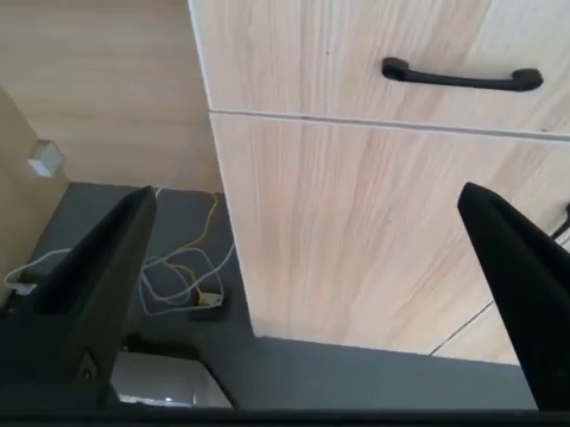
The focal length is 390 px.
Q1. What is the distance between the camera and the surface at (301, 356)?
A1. 1.087 meters

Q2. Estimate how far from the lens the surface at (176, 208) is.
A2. 1.352 meters

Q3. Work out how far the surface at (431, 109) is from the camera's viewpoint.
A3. 0.350 meters

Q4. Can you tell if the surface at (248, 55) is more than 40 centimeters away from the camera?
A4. no

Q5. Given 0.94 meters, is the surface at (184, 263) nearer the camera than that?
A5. no

